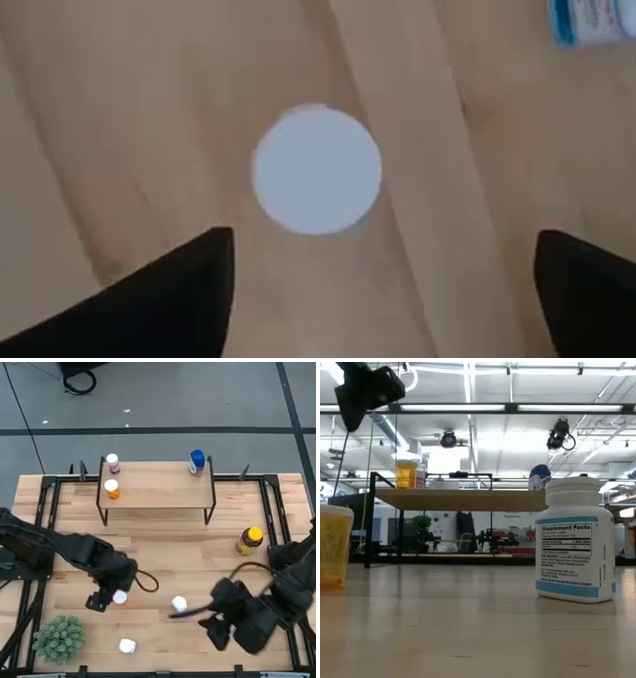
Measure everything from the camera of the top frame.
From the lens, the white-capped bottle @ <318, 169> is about twenty centimetres away.
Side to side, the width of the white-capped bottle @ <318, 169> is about five centimetres.
